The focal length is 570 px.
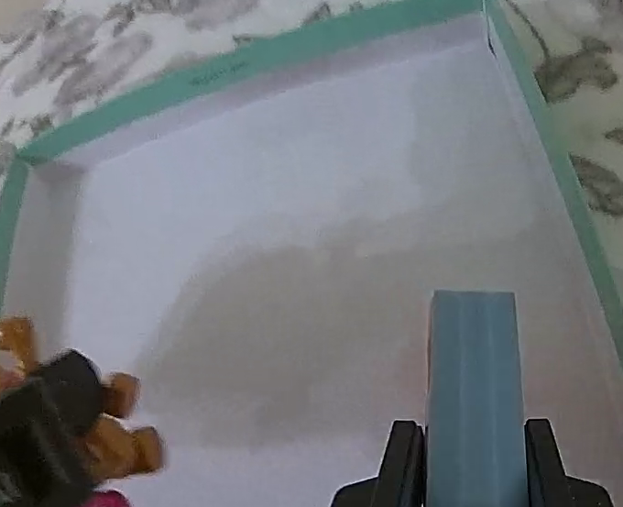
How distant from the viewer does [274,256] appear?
203mm

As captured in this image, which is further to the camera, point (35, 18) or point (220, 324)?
point (35, 18)

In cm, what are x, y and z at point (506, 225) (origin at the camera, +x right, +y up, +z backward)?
(6.4, 1.0, -17.8)

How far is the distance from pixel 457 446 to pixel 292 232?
123mm

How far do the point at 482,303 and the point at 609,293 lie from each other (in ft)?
0.134

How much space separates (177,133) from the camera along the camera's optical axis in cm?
25.3

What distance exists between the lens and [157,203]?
0.237 metres

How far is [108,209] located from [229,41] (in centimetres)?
10.6

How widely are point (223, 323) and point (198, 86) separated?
0.345ft

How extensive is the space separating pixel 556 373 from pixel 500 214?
2.27 inches

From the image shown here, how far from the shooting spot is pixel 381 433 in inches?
6.34

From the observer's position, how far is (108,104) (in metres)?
0.240

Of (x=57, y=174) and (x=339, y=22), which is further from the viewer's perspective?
(x=57, y=174)

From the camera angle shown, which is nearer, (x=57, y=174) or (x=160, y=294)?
(x=160, y=294)

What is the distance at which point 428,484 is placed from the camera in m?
0.092

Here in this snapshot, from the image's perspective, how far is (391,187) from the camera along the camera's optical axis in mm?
200

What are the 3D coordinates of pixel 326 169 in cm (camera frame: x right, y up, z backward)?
(0.5, 3.2, -21.4)

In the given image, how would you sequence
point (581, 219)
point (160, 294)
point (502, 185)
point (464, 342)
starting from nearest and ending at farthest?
point (464, 342) < point (581, 219) < point (502, 185) < point (160, 294)

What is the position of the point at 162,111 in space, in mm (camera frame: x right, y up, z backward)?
(-70, 63, -246)

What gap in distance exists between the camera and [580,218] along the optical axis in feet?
0.477

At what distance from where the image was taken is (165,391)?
194mm

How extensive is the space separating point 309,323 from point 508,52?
0.117 meters

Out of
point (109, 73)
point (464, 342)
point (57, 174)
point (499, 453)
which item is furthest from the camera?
point (109, 73)
